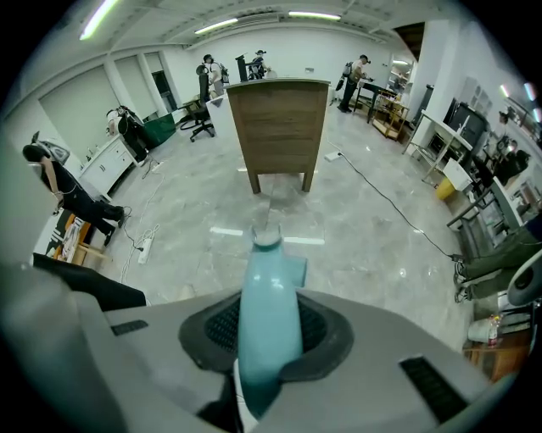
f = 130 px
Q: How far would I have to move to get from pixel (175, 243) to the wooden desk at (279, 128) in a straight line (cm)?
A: 104.0
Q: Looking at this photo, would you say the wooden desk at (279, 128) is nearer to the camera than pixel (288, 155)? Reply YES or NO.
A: YES
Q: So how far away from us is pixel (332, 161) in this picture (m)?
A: 1.192
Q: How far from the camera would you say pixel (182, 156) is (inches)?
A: 61.0
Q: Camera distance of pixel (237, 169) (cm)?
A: 121.5
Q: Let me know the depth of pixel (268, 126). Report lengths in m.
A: 0.584
